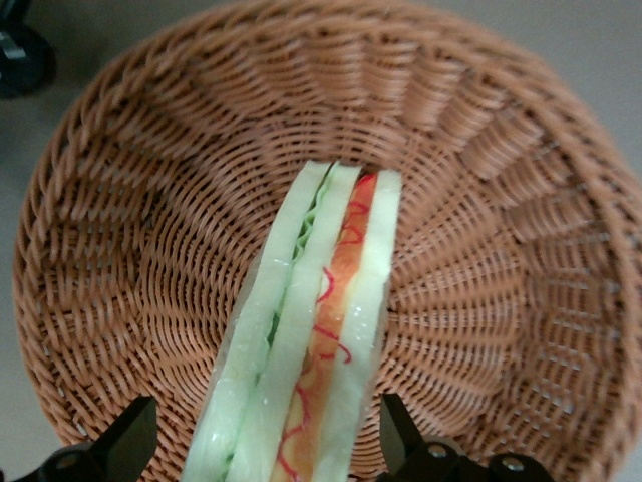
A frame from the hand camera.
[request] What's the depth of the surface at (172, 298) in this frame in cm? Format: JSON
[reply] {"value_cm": 23.7}
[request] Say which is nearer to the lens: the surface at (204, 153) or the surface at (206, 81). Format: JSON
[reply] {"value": "surface at (206, 81)"}
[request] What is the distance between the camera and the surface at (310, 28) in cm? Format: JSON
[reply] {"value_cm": 15.8}
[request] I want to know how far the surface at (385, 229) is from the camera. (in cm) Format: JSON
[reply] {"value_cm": 17.4}
